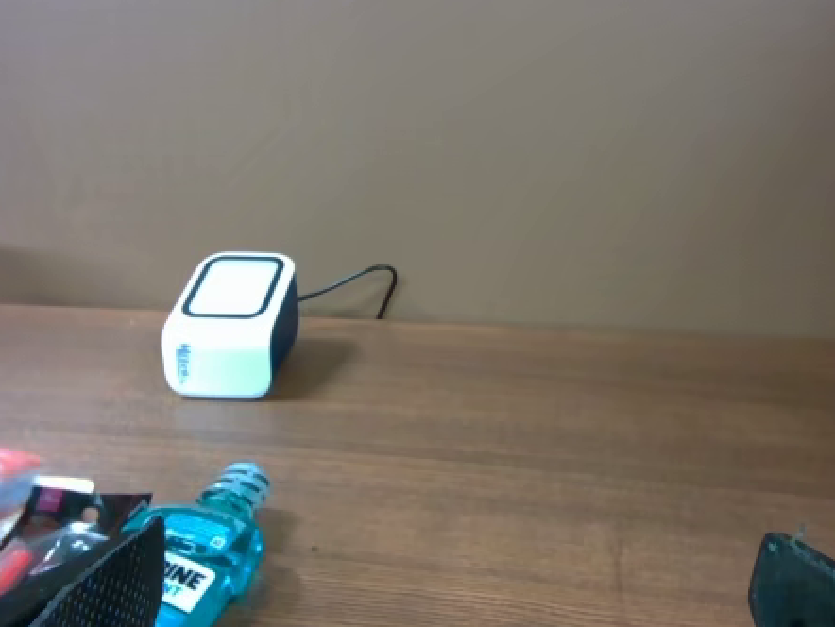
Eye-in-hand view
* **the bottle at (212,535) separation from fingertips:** 0.250 meters
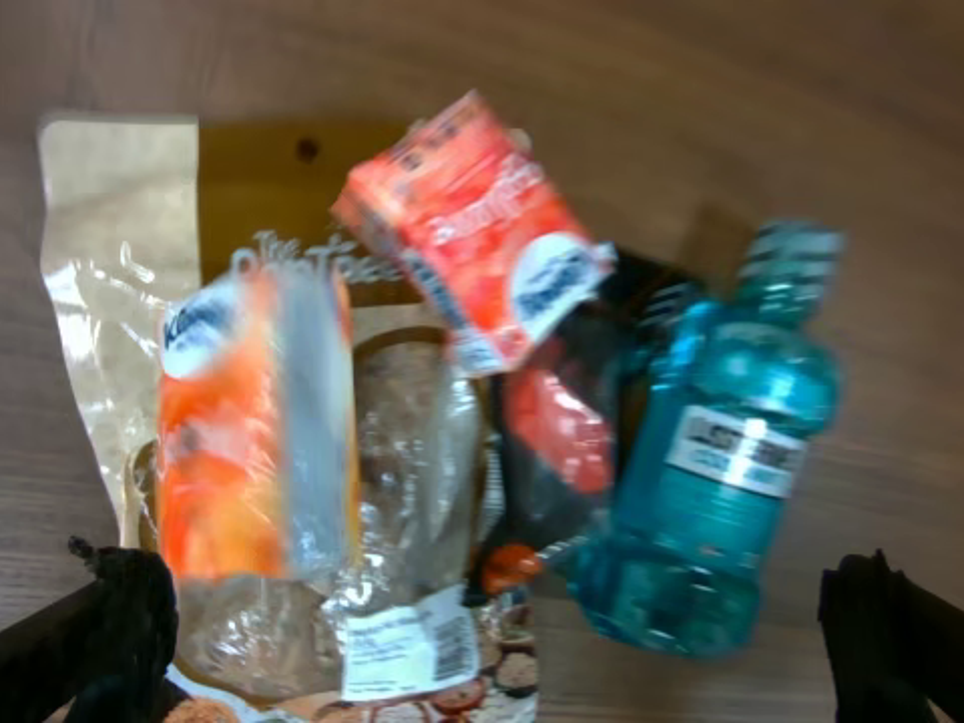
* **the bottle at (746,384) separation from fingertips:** 0.172 meters
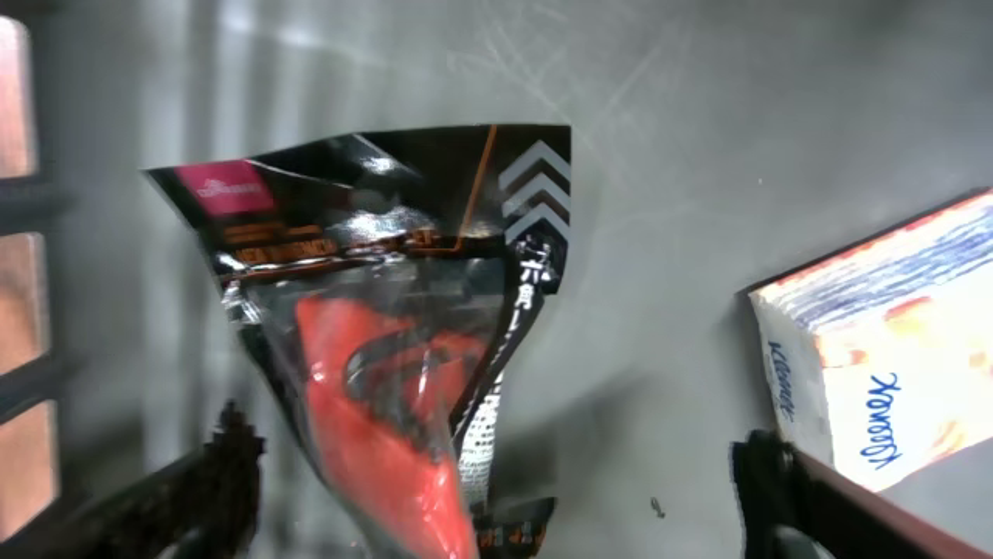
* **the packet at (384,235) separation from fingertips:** 0.051 meters
